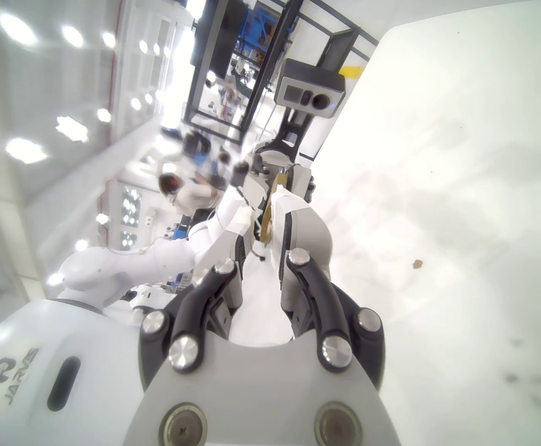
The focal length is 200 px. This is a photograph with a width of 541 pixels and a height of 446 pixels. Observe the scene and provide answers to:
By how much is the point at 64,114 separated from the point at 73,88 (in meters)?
0.487

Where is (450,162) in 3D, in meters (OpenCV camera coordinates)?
(0.249, -0.070, 0.258)

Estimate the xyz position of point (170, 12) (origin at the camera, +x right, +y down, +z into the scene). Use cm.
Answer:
(-184.5, -389.9, 360.9)

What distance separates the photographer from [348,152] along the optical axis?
474 mm

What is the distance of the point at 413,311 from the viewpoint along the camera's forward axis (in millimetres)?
253

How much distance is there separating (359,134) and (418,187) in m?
0.217

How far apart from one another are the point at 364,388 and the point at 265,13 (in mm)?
4858

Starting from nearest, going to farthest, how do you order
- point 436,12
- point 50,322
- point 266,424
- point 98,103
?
point 266,424 → point 50,322 → point 436,12 → point 98,103

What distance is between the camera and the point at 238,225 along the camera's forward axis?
11.0 centimetres

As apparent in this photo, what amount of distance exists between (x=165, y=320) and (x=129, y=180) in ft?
19.636

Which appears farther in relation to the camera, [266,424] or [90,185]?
[90,185]

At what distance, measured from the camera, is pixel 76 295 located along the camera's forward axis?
389mm

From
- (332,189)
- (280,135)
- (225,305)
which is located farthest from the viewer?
(332,189)

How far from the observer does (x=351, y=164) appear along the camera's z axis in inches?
17.81

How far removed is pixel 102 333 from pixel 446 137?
0.618 m

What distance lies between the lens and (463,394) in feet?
0.579

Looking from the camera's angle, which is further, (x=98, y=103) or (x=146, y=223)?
(x=146, y=223)

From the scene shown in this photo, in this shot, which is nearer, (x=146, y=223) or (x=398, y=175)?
(x=398, y=175)

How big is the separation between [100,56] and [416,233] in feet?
18.029

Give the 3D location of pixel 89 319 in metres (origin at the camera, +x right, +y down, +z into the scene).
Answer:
(-0.304, 0.180, 0.330)

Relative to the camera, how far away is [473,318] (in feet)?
0.634

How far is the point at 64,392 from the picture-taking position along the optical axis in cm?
24.1

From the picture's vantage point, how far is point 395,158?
346 mm
